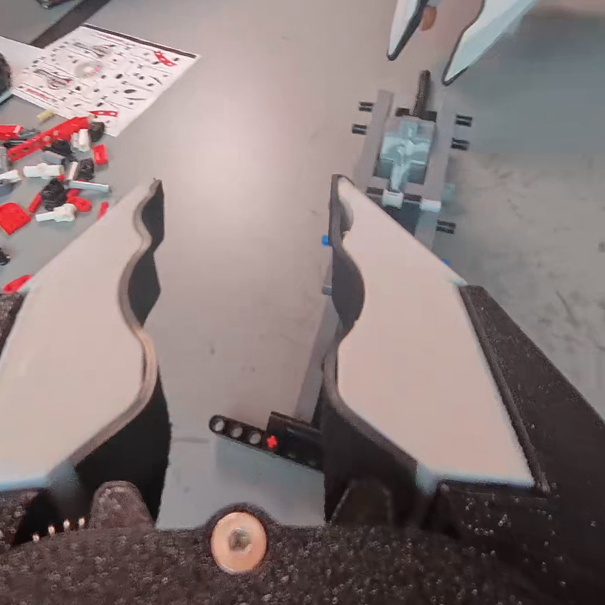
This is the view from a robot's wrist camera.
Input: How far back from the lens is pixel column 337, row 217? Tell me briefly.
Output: The camera is 12.7 centimeters from pixel column 337, row 217.
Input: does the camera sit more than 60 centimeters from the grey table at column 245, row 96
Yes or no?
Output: no
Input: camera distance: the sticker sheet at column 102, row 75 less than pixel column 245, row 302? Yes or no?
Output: no
